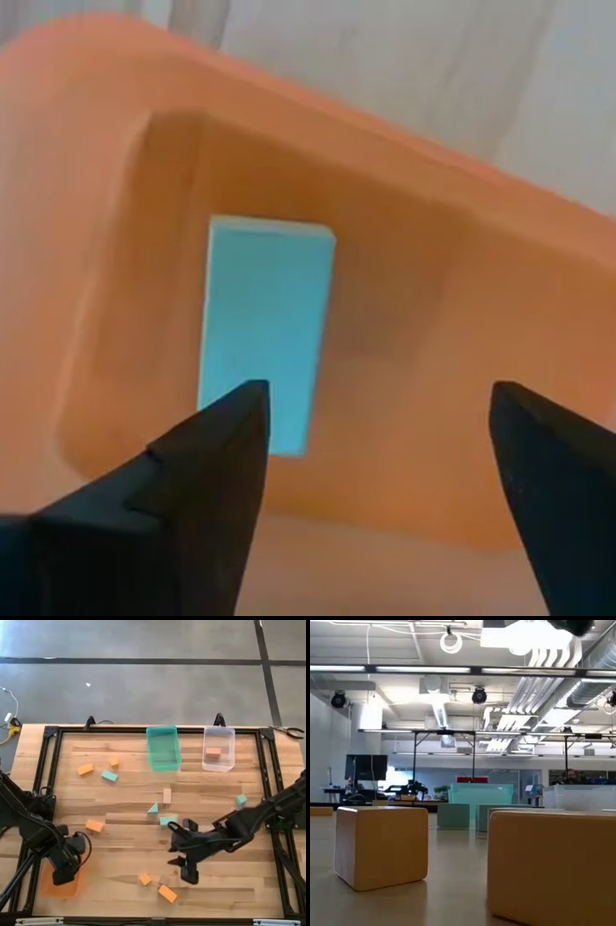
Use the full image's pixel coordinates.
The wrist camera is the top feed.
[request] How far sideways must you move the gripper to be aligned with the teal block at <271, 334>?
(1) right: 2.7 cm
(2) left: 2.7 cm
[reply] (2)
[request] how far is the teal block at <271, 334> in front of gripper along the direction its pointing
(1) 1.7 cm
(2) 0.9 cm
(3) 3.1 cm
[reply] (3)
